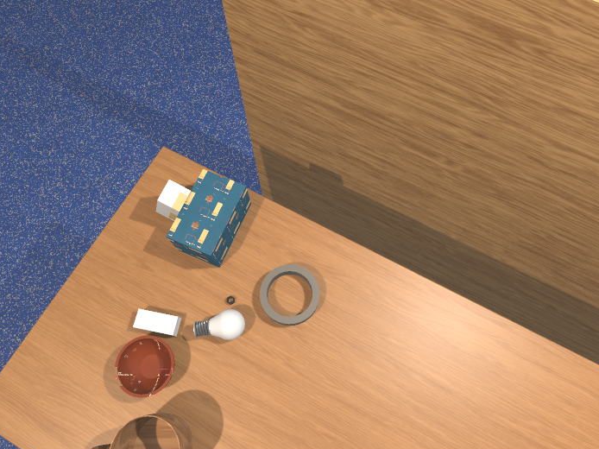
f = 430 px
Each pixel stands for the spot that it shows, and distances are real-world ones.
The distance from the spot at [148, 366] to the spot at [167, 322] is 77 millimetres.
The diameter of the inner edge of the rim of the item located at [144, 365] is 83 millimetres.
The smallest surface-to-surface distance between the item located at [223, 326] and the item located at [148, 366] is 41 millimetres.
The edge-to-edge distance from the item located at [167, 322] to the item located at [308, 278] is 137 millimetres.
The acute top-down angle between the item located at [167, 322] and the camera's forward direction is 79°.
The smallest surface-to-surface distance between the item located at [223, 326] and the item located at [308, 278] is 35 millimetres.
